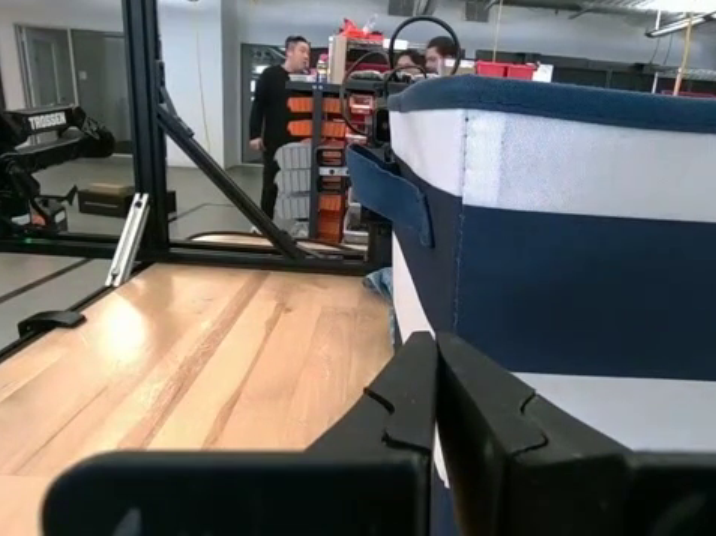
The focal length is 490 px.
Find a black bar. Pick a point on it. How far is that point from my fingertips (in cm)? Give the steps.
Where the fingertips would meet: pixel (429, 352), depth ≈ 10.9 cm
Black bar: pixel (186, 143), depth ≈ 70.6 cm
Ahead = object depth - fingertip depth = 70.6 - 10.9 = 59.7 cm
Right of the fingertips ≈ -29.6 cm
Down from the fingertips ≈ -20.2 cm
Straight-line distance = sqrt(ahead^2 + right^2 + down^2) = sqrt(59.7^2 + (-29.6)^2 + (-20.2)^2) = 69.6 cm
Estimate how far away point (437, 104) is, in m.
0.18
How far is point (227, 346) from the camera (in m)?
0.53
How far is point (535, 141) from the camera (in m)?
0.17
